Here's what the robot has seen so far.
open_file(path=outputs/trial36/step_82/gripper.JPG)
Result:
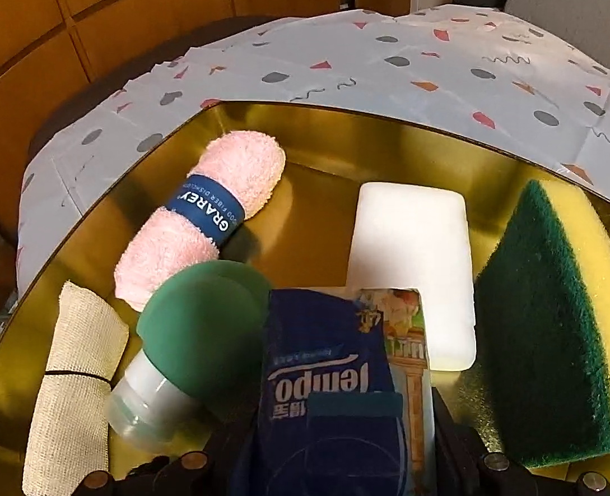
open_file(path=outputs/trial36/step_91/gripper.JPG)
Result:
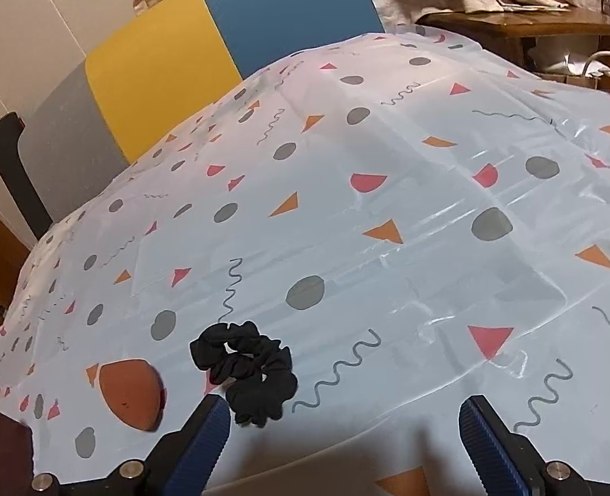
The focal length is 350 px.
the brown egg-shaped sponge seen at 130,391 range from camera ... 203 millimetres
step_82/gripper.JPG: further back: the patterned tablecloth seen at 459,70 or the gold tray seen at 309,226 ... the patterned tablecloth
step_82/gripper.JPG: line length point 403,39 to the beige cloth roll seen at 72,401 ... 509 millimetres
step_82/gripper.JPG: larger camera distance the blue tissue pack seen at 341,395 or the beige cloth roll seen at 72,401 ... the beige cloth roll
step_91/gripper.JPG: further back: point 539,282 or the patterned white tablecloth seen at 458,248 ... the patterned white tablecloth seen at 458,248
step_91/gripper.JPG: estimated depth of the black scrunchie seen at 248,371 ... 194 millimetres
